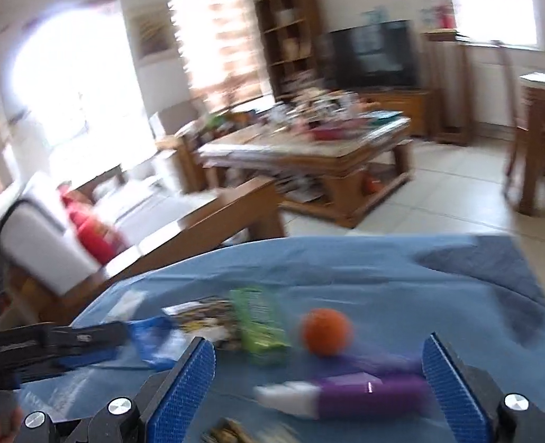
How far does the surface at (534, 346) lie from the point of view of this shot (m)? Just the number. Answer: 0.16
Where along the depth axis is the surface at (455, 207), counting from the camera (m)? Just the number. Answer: 1.69
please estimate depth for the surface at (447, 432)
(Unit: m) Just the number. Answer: 0.14
